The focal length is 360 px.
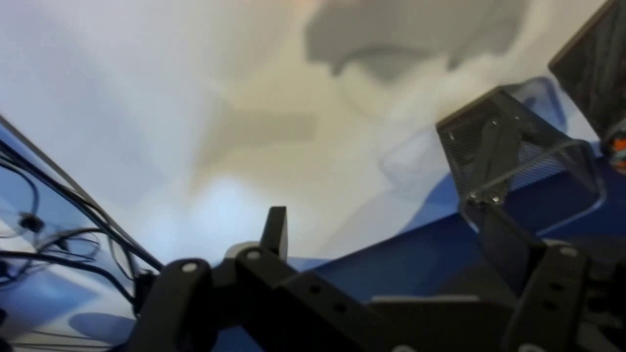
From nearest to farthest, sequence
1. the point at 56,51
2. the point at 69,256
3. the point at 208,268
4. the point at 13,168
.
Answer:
the point at 208,268
the point at 56,51
the point at 13,168
the point at 69,256

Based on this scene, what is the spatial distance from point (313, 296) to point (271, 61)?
0.242 m

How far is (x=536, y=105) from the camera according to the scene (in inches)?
13.53

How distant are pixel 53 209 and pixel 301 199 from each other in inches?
10.44

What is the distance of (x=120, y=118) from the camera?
0.315 meters

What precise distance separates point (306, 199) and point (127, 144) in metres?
0.189

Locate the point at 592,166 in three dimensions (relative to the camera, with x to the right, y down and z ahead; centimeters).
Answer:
(19.9, -0.8, 25.8)

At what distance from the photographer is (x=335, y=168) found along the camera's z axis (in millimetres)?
378

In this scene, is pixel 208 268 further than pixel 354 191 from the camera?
No

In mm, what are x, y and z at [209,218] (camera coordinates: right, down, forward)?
(-123, 48, 415)

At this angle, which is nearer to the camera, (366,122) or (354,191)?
(366,122)

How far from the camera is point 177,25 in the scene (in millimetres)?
267

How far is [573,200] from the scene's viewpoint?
0.979 ft

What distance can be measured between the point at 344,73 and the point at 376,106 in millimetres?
46

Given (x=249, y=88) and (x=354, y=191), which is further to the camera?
(x=354, y=191)

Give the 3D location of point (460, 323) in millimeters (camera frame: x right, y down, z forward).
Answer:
(35, 35, 87)

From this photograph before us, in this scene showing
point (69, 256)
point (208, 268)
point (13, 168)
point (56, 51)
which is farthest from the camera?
point (69, 256)

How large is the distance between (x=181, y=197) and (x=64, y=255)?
0.602ft

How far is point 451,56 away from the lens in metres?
0.304

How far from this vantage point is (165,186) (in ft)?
1.228

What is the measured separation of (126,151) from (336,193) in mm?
217

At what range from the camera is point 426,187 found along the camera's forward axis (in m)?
0.410

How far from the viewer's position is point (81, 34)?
0.871ft
